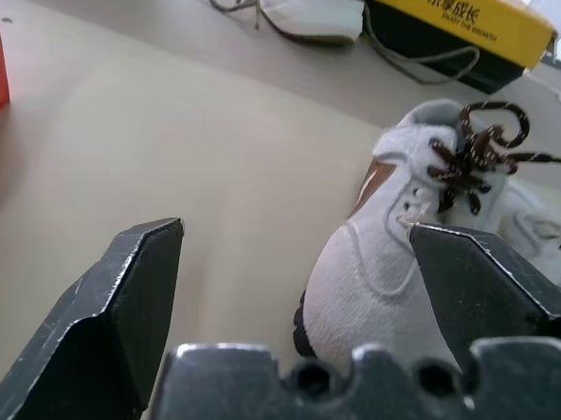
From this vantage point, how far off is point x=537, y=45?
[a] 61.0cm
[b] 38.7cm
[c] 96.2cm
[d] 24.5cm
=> b
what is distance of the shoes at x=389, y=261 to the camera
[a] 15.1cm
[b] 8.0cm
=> a
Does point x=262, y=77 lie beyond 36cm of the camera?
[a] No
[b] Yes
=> a
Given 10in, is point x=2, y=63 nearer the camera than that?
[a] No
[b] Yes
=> b
